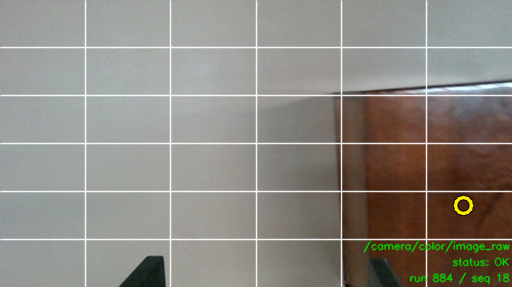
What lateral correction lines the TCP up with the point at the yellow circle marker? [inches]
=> 8.1 right
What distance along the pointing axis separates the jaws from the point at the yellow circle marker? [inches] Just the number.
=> 8.6
